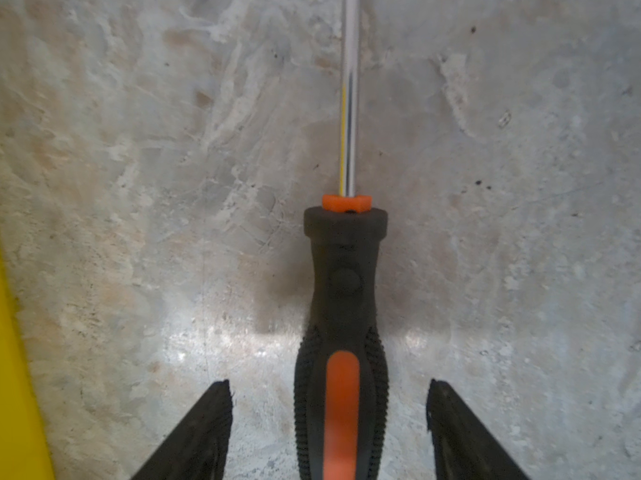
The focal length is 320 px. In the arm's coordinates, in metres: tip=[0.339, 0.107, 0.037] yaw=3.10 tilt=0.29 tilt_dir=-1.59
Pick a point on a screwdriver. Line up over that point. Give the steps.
Screwdriver: at (342, 286)
Spot straight below the gripper: (337, 386)
Offset right in the image ≈ 0.002 m
Offset up in the image ≈ 0.029 m
Image right, in the arm's axes = (cos(yaw), sin(yaw)) = (cos(3.10), sin(3.10)) = (-0.999, 0.042)
Image up, in the arm's axes = (-sin(yaw), cos(yaw)) = (-0.042, -0.999)
Move = offset right × image right + offset up × image up = 0.002 × (-0.999, 0.042) + 0.029 × (-0.042, -0.999) = (-0.003, -0.029) m
New position = tip + move = (0.339, 0.107) + (-0.003, -0.029) = (0.336, 0.078) m
Distance to move = √((-0.003)² + (-0.029)²) = 0.029 m
Lined up already (within 0.02 m)? 0.029 ≥ 0.02, so no
